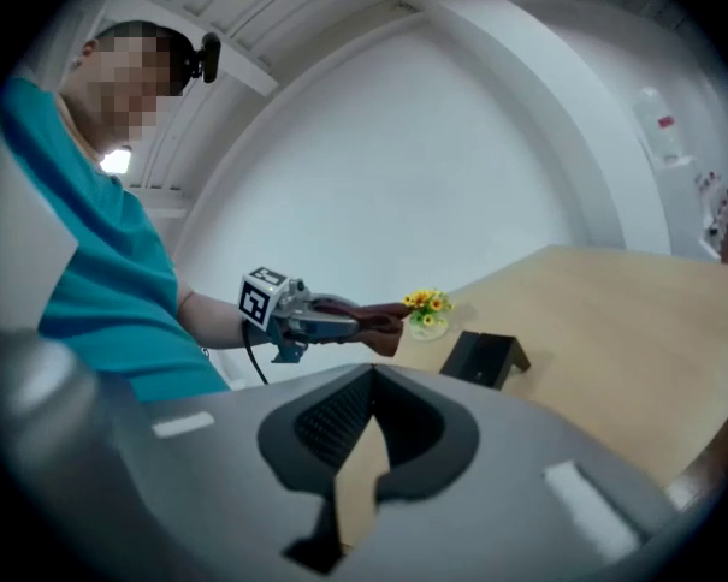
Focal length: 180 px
| est. distance the phone at (484, 355) to the spot at (246, 206) | 169.6 centimeters |
| the spot at (266, 325) vs the spot at (361, 301) farther | The spot at (361, 301) |
| depth reading for the phone at (484, 355) | 25.4 centimeters |
| depth at the spot at (327, 144) | 91.2 centimeters |
| depth to the spot at (359, 320) | 27.2 centimeters |
